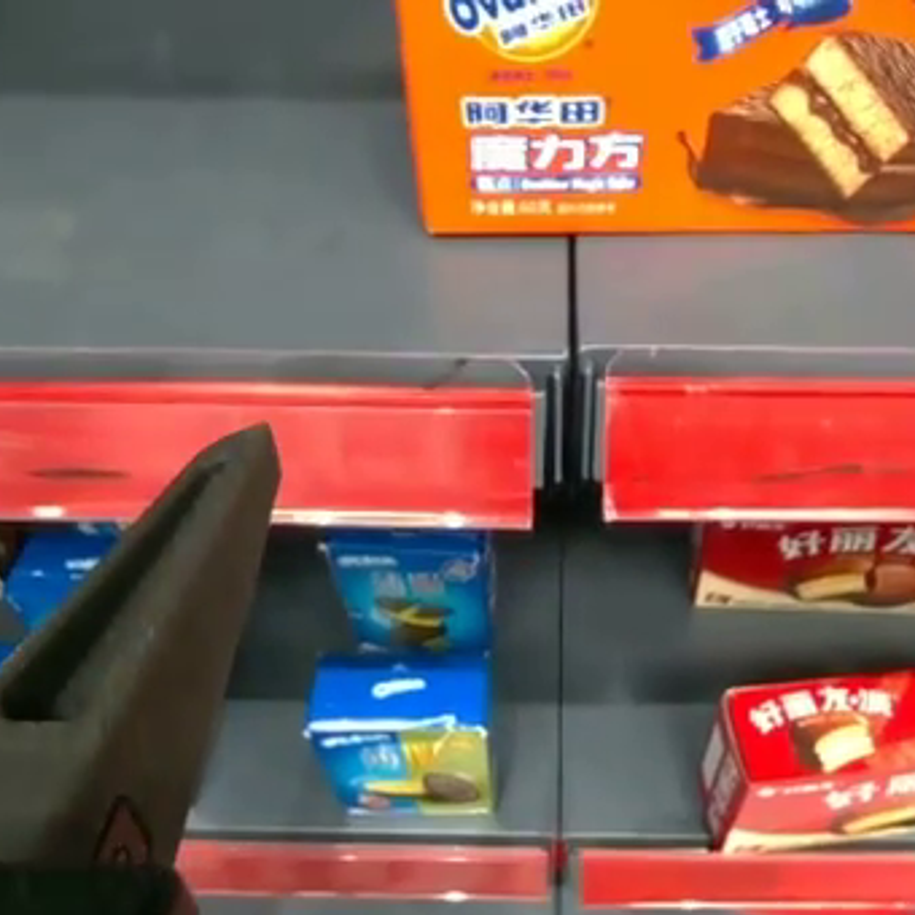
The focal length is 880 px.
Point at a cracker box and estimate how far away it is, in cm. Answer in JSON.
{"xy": [900, 752], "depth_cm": 48.2}
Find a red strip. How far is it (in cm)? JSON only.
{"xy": [835, 448], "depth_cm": 24.2}
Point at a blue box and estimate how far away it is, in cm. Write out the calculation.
Pixel: (396, 725)
Edges: (308, 737), (488, 734)
Size in pixels = √((488 - 308)² + (737 - 734)²) = 180 px
Real size ≈ 9.8 cm
Distance = focal length · real size / size in pixels = 880 · 9.8 / 180 = 47.9 cm
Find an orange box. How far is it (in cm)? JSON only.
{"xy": [620, 117], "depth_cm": 24.0}
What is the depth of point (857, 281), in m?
0.256
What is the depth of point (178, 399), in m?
0.240
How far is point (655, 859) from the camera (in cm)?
55.1
